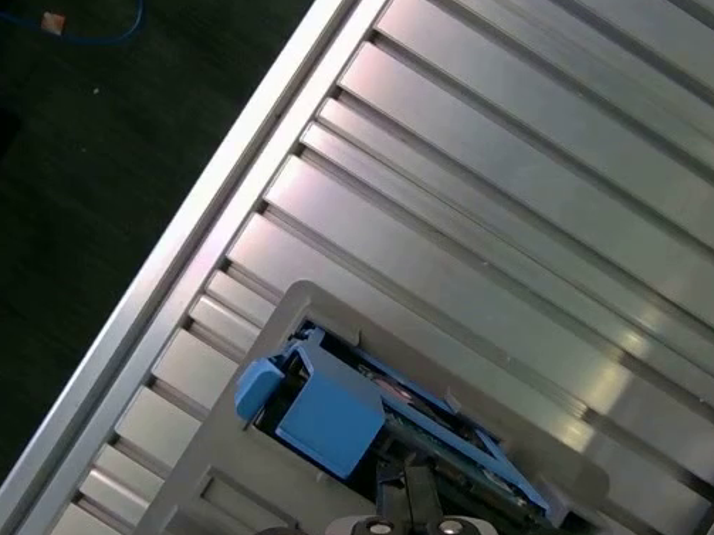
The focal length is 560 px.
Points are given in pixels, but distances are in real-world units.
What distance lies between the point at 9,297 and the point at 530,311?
1.156 m

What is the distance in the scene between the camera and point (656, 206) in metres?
0.326

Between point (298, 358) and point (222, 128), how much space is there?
1.046 m

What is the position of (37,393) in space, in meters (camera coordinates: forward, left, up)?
(1.150, 0.649, -0.257)

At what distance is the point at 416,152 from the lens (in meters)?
0.328

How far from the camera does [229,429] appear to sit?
1.039 feet

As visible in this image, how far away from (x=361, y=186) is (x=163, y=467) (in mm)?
198

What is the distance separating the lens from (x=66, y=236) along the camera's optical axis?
1.154 meters

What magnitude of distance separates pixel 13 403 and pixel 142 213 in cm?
46.7

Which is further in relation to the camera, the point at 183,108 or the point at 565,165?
the point at 183,108

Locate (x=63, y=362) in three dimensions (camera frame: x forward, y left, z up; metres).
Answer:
(1.150, 0.596, -0.193)

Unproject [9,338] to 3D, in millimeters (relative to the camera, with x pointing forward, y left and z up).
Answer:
(1151, 707, -144)

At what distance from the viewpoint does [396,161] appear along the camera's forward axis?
0.328m

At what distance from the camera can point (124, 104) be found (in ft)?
3.805

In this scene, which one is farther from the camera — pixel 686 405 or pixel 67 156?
pixel 67 156

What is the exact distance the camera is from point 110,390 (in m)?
0.330

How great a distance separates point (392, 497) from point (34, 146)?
1.258 meters

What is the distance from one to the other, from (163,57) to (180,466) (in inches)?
41.28

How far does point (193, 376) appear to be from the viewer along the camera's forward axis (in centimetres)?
32.6

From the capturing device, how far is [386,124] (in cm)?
32.8

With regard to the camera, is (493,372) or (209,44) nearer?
(493,372)
